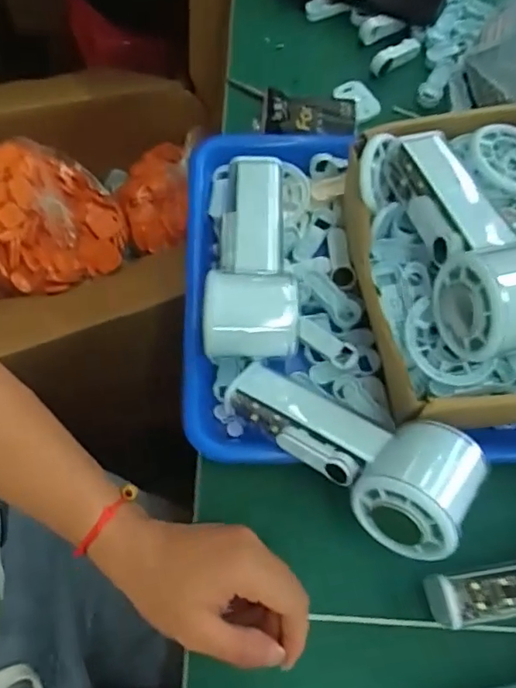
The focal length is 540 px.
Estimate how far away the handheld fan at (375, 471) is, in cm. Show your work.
Endpoints: (226, 402), (473, 502)
Real size ≈ 15.8 cm
Apparent size = sqrt((473 - 226)^2 + (502 - 402)^2) = 266 px
Depth = focal length * real size / apparent size = 540 * 15.8 / 266 = 32.1 cm
